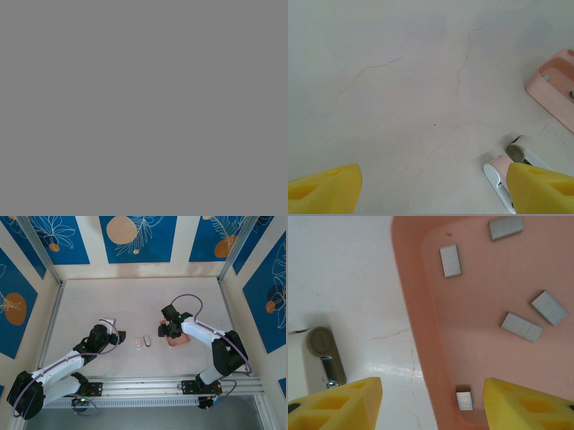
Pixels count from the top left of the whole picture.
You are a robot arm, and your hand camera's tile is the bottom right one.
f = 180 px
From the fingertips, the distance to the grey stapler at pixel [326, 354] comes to 10.7 cm.
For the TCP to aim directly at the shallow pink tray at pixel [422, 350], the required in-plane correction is 0.6 cm left and 1.2 cm up.
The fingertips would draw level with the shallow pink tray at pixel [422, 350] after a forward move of 1.6 cm.
